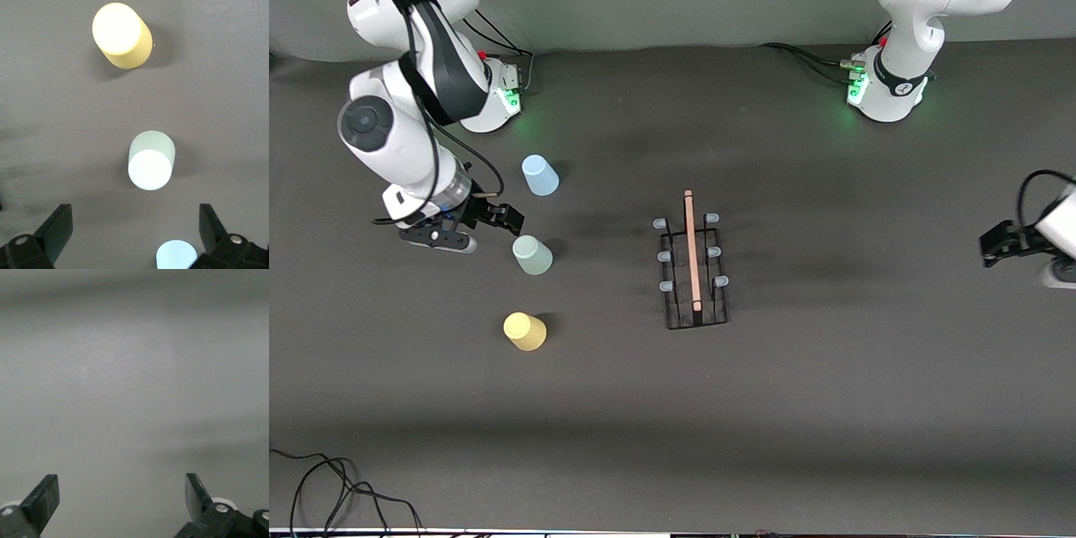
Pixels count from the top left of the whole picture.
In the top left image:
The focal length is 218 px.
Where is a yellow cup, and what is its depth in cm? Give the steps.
Location: (122, 35)
Opposite edges: (101, 51), (142, 20)
Apparent size = √((142 − 101)² + (51 − 20)²) = 51 px
Physical size ≈ 6.1 cm
Depth = focal length × physical size ÷ apparent size = 218 × 6.1 ÷ 51 = 26.1 cm
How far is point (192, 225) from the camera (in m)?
0.390
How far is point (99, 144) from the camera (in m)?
0.365
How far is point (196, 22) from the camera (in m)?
0.318
